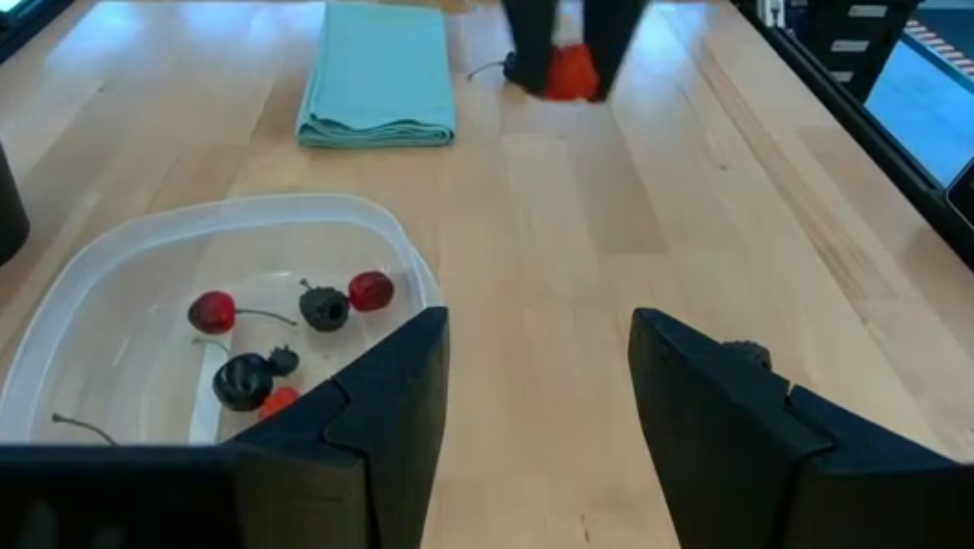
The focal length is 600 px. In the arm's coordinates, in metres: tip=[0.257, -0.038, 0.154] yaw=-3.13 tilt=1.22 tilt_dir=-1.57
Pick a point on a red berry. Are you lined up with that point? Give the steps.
Red berry: at (213, 309)
Where the gripper would land, going straight down: below the image
Gap right in the image ≈ -0.145 m
Gap up in the image ≈ 0.134 m
Image right, in the arm's axes = (cos(yaw), sin(yaw)) = (cos(-3.13), sin(-3.13)) = (-1.000, -0.012)
Image up, in the arm's axes = (-sin(yaw), cos(yaw)) = (0.012, -1.000)
Move = gap right · image right + gap up · image up = -0.145 · (-1.000, -0.012) + 0.134 · (0.012, -1.000) = (0.147, -0.132) m
New position = tip + move = (0.257, -0.038) + (0.147, -0.132) = (0.404, -0.170) m
Length of the move = √(0.147² + (-0.132)²) = 0.198 m
Lined up (within 0.02 m)? 0.198 ≥ 0.02, so no
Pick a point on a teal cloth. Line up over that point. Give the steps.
Teal cloth: at (380, 98)
Where the gripper would land, going straight down: below the image
Gap right in the image ≈ -0.090 m
Gap up in the image ≈ 0.345 m
Image right, in the arm's axes = (cos(yaw), sin(yaw)) = (cos(-3.13), sin(-3.13)) = (-1.000, -0.012)
Image up, in the arm's axes = (-sin(yaw), cos(yaw)) = (0.012, -1.000)
Move = gap right · image right + gap up · image up = -0.090 · (-1.000, -0.012) + 0.345 · (0.012, -1.000) = (0.094, -0.344) m
New position = tip + move = (0.257, -0.038) + (0.094, -0.344) = (0.351, -0.382) m
Length of the move = √(0.094² + (-0.344)²) = 0.357 m
Lined up to begin with (within 0.02 m)? 0.357 ≥ 0.02, so no
